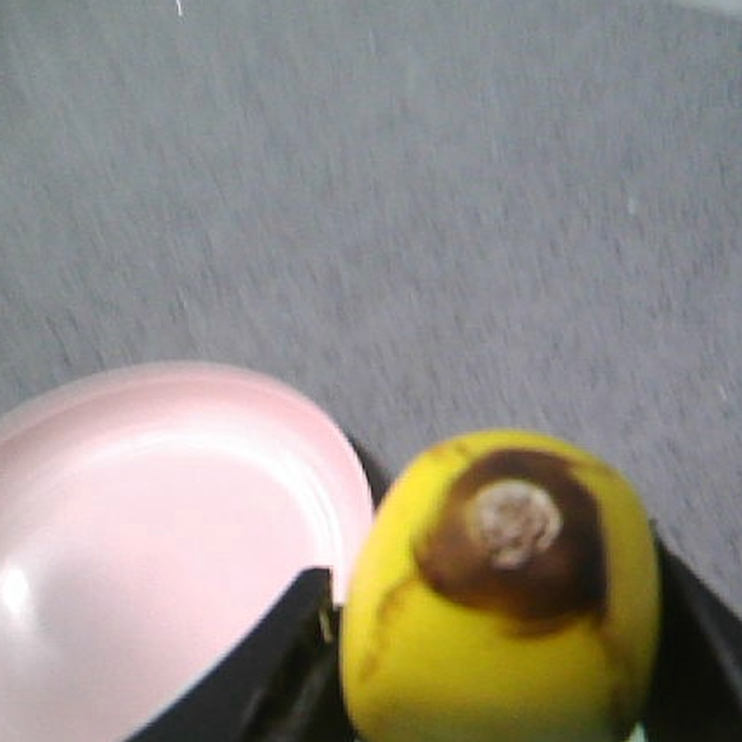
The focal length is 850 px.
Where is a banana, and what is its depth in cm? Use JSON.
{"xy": [501, 616], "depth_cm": 8.4}
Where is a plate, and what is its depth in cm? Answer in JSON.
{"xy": [120, 526], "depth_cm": 35.6}
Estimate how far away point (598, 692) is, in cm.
8.0
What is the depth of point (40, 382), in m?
0.42
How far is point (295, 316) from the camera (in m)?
0.43
